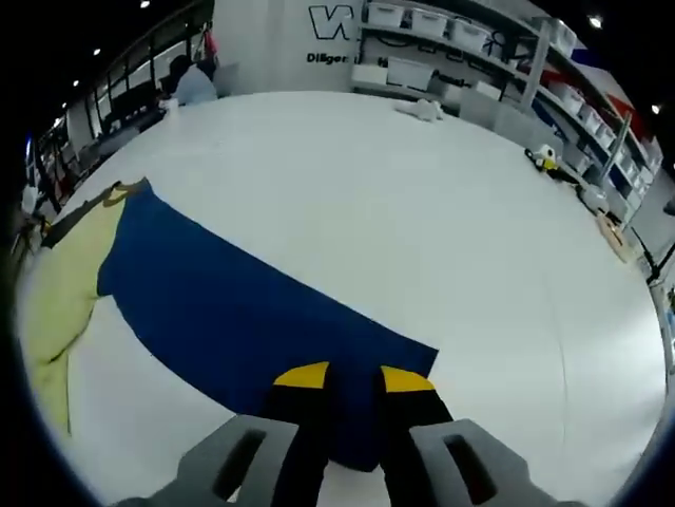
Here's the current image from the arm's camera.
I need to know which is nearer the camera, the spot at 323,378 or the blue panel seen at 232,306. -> the spot at 323,378
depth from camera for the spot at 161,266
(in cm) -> approx. 14.7 cm
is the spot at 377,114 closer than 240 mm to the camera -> no
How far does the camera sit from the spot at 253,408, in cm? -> approx. 10.0 cm
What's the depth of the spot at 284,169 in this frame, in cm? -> approx. 25.2 cm
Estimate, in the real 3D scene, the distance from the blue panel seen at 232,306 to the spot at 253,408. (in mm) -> approx. 70 mm
